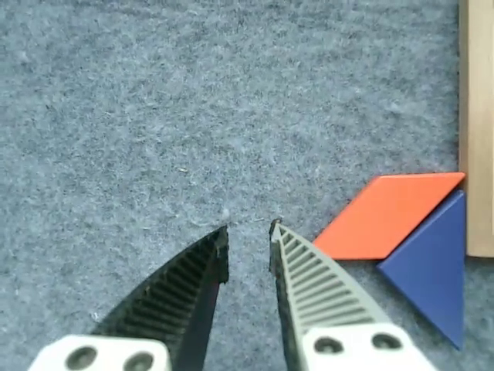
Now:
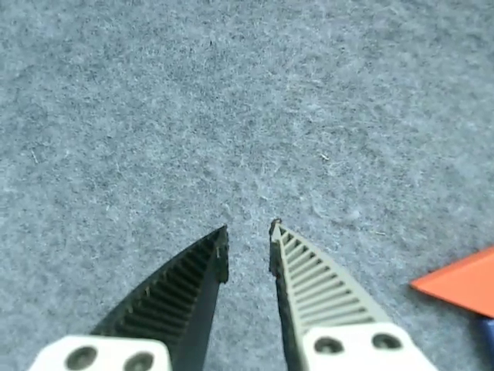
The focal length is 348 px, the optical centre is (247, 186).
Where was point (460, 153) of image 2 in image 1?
[300, 118]
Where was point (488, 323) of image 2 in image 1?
[380, 267]
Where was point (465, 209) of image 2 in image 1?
[323, 167]
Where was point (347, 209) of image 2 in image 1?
[221, 210]
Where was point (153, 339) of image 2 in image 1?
on the gripper
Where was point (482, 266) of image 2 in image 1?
[353, 215]
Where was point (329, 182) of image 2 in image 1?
[196, 191]
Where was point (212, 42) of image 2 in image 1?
[45, 105]
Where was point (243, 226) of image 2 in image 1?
[137, 263]
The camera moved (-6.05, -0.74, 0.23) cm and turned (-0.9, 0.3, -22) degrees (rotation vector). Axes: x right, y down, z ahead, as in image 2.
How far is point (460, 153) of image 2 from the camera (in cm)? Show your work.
Match in image 1: (300, 118)
Lens distortion: small
Without the rotation = (300, 118) rotated by (0.9, -0.3, 22) degrees = (321, 137)
Disparity in x = 321 - 460 = -139 px
Pixels from centre = 321 - 247 = 74 px
Depth = (focal length * move right - pixels from centre * move ahead) / disparity = (348 * (-6.05) - 74 * 0.23) / (-139) = (-2105.4 - 17.02) / (-139) = -2122.42 / (-139) = 15.3 cm
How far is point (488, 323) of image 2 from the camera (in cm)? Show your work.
Match in image 1: (380, 267)
Lens distortion: small
Without the rotation = (380, 267) rotated by (0.9, -0.3, 22) degrees = (339, 304)
Disparity in x = 339 - 488 = -149 px
Pixels from centre = 339 - 247 = 92 px
Depth = (focal length * move right - pixels from centre * move ahead) / disparity = (348 * (-6.05) - 92 * 0.23) / (-149) = (-2105.4 - 21.16) / (-149) = -2126.56 / (-149) = 14.3 cm
